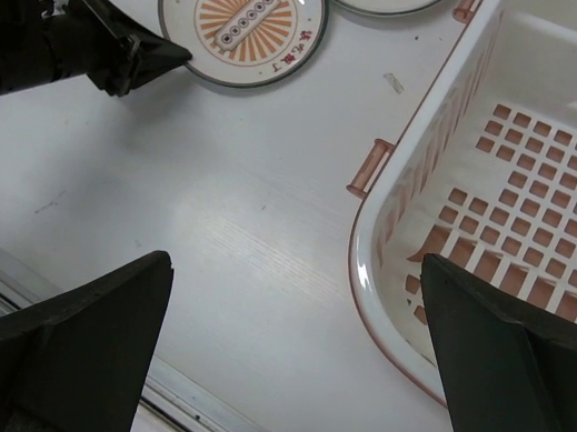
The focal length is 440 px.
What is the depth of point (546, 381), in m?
0.071
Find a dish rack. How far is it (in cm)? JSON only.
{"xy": [519, 173], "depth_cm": 43.9}
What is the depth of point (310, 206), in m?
0.463
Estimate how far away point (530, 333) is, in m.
0.080
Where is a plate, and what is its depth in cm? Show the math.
Position in the image: (246, 4)
Edge pixels: (159, 15), (326, 15)
Span in pixels = 326 - 159 = 167 px
Physical span ≈ 21.1 cm
Depth = focal length · physical span / span in pixels = 440 · 21.1 / 167 = 55.6 cm
